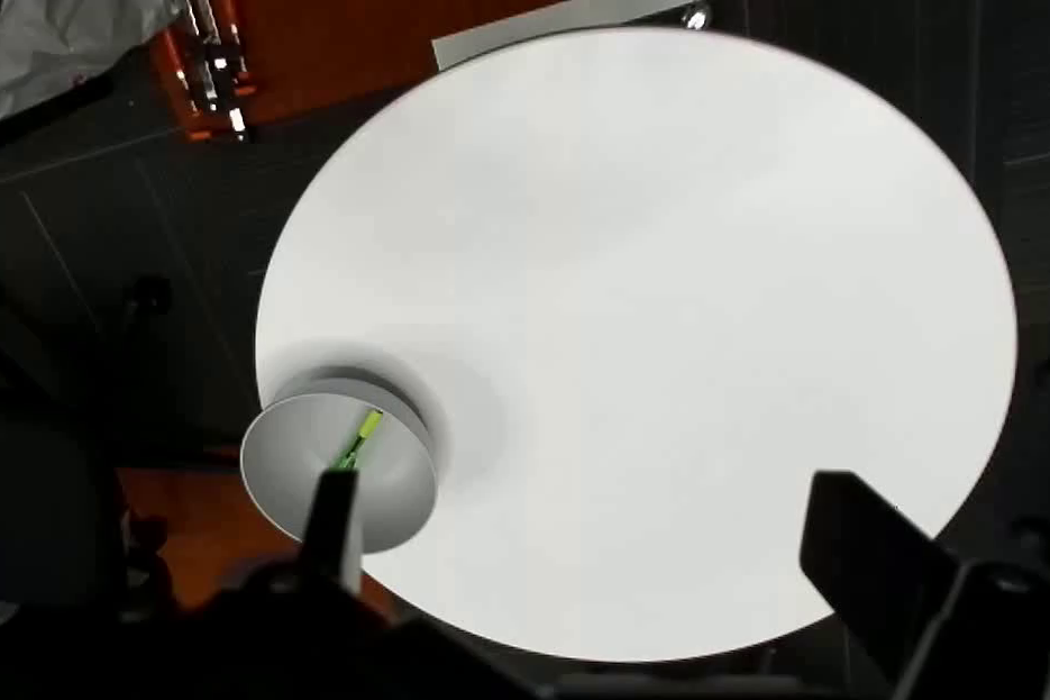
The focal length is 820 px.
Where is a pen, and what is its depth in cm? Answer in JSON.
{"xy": [370, 426], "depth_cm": 72.4}
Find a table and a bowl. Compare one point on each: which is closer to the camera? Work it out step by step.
Table: at (654, 338), depth ~ 64.8 cm
Bowl: at (284, 473), depth ~ 73.7 cm
Comparison: 64.8 < 73.7
Answer: table
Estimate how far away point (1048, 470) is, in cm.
147.4
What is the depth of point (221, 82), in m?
1.299
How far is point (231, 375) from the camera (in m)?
1.596
